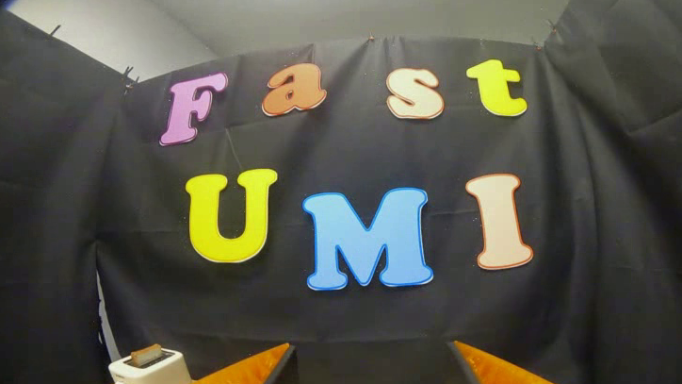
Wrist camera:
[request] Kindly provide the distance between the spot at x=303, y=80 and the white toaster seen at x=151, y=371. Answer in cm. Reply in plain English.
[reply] Around 101.0 cm.
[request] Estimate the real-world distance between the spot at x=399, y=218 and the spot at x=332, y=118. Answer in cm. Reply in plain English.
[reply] Best guess: 38.2 cm.
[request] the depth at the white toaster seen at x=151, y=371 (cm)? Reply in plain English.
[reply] The depth is 46.2 cm.
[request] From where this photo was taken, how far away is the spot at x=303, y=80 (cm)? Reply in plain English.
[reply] Close to 94.3 cm.
